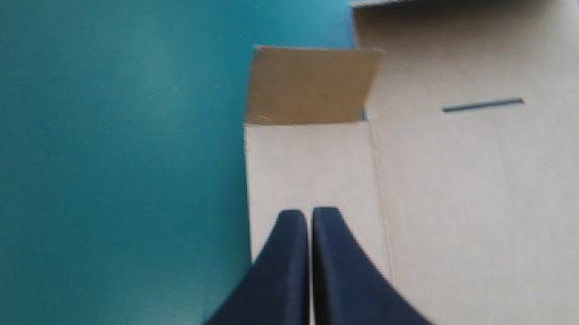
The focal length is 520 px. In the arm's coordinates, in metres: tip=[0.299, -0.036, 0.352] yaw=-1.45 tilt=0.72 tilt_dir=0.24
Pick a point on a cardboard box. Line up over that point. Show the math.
Cardboard box: at (484, 180)
Spot straight below the gripper: (348, 281)
Offset right in the image: about 0.096 m
Offset up in the image: about 0.062 m
Image right, in the arm's axes = (cos(yaw), sin(yaw)) = (cos(-1.45), sin(-1.45)) = (0.121, -0.993)
Image up, in the arm's axes = (-sin(yaw), cos(yaw)) = (0.993, 0.121)
Move = offset right * image right + offset up * image up = 0.096 * (0.121, -0.993) + 0.062 * (0.993, 0.121) = (0.073, -0.088) m
Goal = tip + move = (0.299, -0.036) + (0.073, -0.088) = (0.372, -0.124) m
Length of the move = sqrt(0.073^2 + (-0.088)^2) = 0.114 m
Lined up already (within 0.02 m)? 0.114 >= 0.02, so no
